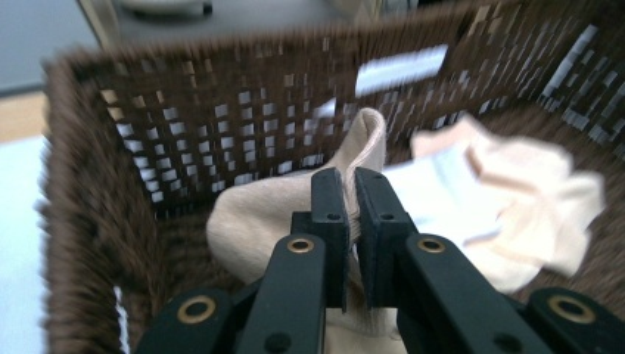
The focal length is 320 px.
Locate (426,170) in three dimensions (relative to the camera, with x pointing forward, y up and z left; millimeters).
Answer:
(241, 5, -86)

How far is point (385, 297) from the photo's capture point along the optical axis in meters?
0.083

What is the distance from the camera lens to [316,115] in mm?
213

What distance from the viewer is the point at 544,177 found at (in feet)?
0.744

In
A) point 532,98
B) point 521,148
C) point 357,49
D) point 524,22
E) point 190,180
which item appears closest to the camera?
point 357,49

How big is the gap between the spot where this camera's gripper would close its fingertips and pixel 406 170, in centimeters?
14.5

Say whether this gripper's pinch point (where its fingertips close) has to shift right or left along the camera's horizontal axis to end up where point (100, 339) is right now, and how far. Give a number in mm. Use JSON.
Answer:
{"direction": "left", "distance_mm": 63}

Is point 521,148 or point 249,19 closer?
point 521,148

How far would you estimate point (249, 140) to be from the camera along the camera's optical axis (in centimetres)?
20.5

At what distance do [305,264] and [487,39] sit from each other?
24.3 cm

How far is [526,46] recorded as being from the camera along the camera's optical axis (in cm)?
25.9

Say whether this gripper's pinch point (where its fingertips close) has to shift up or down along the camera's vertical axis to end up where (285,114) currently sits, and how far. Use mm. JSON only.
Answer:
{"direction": "up", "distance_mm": 47}

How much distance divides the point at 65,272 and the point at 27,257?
0.179 meters

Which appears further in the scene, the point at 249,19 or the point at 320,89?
the point at 249,19

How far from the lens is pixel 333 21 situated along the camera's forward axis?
67.37 inches

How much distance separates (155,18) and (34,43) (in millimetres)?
680

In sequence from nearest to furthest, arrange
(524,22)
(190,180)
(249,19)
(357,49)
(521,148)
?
1. (357,49)
2. (190,180)
3. (524,22)
4. (521,148)
5. (249,19)

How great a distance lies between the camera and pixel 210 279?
19.1 cm

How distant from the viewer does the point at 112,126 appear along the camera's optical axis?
0.513 ft

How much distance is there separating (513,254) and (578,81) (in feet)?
0.631

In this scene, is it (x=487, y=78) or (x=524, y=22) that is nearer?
(x=524, y=22)

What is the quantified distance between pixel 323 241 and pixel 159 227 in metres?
0.166

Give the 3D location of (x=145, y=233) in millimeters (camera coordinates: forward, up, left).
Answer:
(160, -28, 84)

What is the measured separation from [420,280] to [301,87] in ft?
0.497

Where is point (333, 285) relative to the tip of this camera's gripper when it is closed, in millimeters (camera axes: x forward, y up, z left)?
(-32, -20, 4)

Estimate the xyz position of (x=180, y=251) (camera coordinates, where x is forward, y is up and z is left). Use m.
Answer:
(0.201, -0.047, 0.083)

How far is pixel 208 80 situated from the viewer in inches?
6.52
